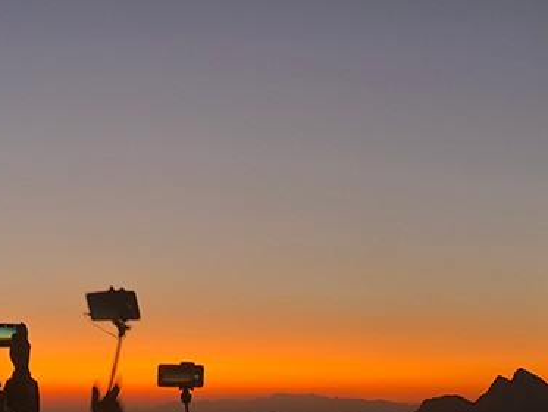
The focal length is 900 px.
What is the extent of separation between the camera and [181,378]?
25.1ft

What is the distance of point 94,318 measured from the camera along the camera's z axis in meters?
4.22

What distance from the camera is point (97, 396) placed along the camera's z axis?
3255mm

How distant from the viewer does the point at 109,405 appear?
3204 mm

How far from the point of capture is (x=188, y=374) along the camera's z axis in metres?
7.67

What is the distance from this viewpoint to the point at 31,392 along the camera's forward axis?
5.07m

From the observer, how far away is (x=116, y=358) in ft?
11.2

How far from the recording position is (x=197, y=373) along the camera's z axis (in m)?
7.66

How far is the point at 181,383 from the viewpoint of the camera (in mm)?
7608
